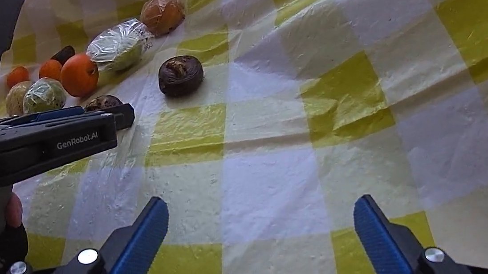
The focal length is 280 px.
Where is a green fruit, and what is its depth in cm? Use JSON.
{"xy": [46, 94], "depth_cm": 23.1}
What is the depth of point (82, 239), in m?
0.141
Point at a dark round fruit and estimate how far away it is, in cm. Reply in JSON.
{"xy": [180, 73], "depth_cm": 21.6}
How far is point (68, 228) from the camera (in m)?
0.147
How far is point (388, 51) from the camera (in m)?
0.160
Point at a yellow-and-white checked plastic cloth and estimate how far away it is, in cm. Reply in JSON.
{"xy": [420, 53], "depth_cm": 14.5}
